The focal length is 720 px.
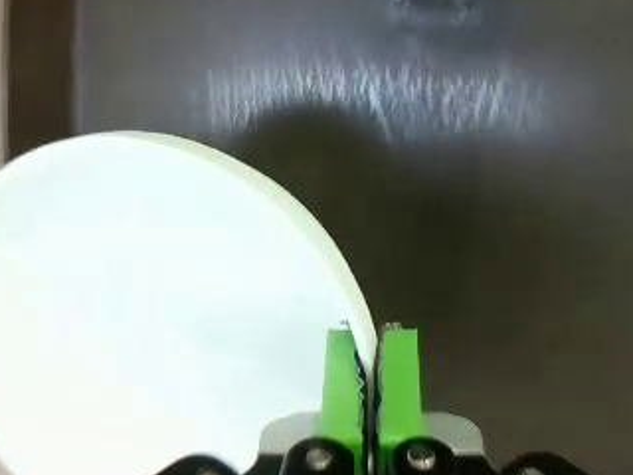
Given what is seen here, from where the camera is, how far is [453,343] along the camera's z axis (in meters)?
0.260

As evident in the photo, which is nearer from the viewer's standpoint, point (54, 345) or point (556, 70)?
point (54, 345)

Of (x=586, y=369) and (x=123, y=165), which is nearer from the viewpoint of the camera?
(x=123, y=165)

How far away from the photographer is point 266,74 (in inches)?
9.86

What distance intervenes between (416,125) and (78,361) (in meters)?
0.137

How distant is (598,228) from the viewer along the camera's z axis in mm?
242

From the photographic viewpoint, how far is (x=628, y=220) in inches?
9.43

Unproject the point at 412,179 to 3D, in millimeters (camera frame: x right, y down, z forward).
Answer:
(34, -20, 250)

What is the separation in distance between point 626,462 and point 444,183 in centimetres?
13.5

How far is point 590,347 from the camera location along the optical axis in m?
0.252

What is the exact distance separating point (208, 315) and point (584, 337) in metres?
0.147

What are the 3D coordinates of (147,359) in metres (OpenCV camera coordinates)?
(-0.045, 0.033, 0.186)

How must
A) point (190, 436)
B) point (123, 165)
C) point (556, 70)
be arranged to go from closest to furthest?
point (123, 165), point (190, 436), point (556, 70)

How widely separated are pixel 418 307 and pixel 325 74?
0.297 ft

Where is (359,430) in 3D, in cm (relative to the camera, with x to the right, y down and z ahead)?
(0.7, 3.3, 12.0)

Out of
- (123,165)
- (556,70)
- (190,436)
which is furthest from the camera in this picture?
(556,70)

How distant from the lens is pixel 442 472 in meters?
0.101

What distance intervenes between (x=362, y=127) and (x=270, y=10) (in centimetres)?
5.3

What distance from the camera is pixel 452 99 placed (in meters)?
0.241

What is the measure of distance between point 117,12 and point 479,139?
14.2 cm

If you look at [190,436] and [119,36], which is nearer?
[190,436]

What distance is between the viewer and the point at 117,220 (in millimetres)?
167

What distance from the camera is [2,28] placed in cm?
23.7
